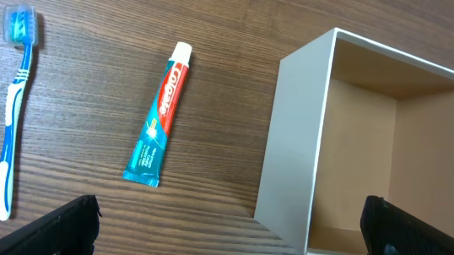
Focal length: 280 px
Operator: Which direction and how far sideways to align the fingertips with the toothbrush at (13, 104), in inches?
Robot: left by 7.4
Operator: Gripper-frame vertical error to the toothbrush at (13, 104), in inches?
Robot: down by 1.0
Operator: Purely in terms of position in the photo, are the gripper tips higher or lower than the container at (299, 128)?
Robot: Lower.
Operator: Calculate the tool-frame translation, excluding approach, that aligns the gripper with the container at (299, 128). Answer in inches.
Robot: right by 2.4 / down by 1.9
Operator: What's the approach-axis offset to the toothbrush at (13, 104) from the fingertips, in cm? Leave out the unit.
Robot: 14.3
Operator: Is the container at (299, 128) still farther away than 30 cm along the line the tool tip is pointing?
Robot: No.
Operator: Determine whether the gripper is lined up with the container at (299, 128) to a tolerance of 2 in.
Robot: No.
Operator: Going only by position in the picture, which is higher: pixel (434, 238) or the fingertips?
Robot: The fingertips.
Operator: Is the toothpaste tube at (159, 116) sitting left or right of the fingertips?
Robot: left
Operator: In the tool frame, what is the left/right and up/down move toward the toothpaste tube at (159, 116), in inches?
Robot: left by 2.7 / down by 1.8
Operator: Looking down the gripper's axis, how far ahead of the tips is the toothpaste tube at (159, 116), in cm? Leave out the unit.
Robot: 16.3
